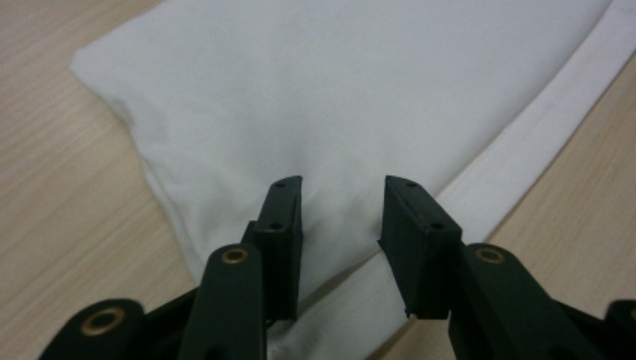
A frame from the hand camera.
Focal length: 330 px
Given the surface at (168, 219) and the surface at (59, 51), return the one closer to the camera.
A) the surface at (168, 219) B) the surface at (59, 51)
Answer: A
Estimate depth: the cloth seen at (338, 90).
A) 0.31 m B) 0.66 m C) 0.07 m D) 0.14 m
Answer: D
What's the range from the camera to the surface at (615, 297)?
A) 0.24 m B) 0.15 m C) 0.06 m D) 0.10 m
Answer: D
the depth at the surface at (266, 231)?
A) 0.07 m B) 0.04 m
Answer: A
What distance is the surface at (149, 341) from the camera at?
A) 0.11 m B) 0.06 m
Answer: B
How far back from the lens is the surface at (332, 264)?
A) 0.09 m B) 0.05 m
Answer: A
How much distance separates the camera from the surface at (242, 209)?
A) 0.07 m B) 0.24 m C) 0.10 m D) 0.16 m
Answer: C
